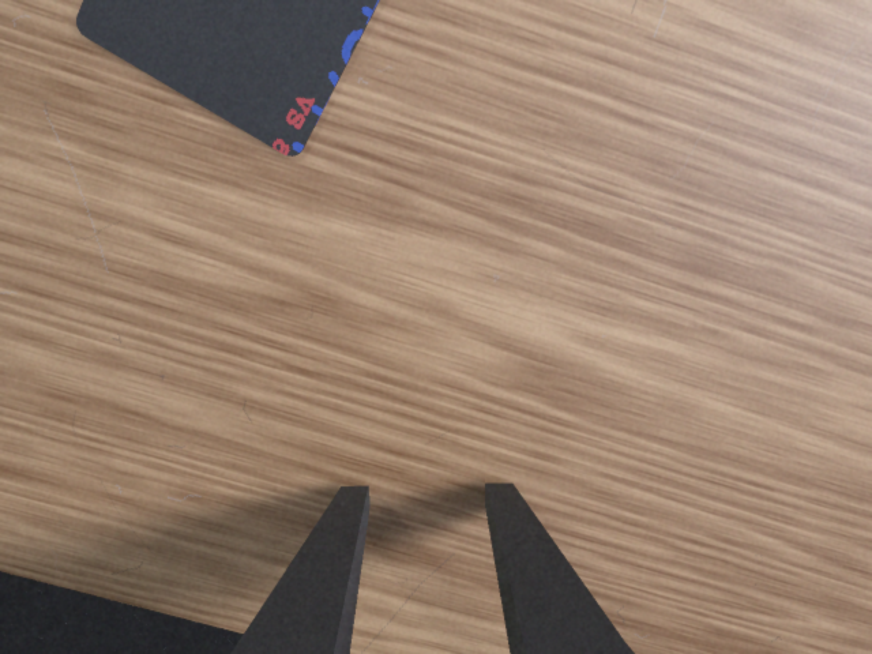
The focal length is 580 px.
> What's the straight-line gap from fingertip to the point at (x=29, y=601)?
34.1 cm
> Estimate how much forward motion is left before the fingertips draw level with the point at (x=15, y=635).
14.7 cm
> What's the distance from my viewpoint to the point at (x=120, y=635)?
35.2 cm
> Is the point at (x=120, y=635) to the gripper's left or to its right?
left
